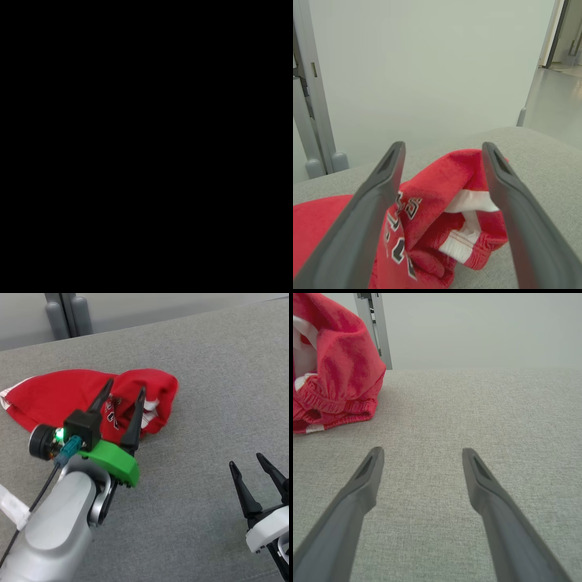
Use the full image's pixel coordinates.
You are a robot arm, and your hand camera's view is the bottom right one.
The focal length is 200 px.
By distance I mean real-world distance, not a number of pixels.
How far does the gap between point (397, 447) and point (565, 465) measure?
0.536 feet

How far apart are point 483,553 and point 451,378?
0.896ft

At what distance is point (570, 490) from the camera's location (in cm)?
17.9

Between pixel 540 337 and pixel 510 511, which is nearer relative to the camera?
pixel 510 511

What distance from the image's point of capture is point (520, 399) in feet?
0.94

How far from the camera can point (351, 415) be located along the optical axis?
0.23m

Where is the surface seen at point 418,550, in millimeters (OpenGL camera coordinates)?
(-14, -80, -140)

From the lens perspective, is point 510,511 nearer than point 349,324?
Yes

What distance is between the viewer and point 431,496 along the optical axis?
169mm

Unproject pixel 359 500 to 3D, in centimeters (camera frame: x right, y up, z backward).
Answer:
(-3.0, -2.4, -7.4)

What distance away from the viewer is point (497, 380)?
338mm

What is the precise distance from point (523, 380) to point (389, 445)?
0.25 metres

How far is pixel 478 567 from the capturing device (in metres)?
0.13

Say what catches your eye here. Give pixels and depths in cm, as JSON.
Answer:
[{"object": "garment", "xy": [339, 360], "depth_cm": 18.1}]

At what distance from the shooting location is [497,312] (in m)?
0.58

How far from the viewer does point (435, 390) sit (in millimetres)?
301

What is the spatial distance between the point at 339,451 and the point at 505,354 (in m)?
0.63

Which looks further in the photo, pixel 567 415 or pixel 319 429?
pixel 567 415
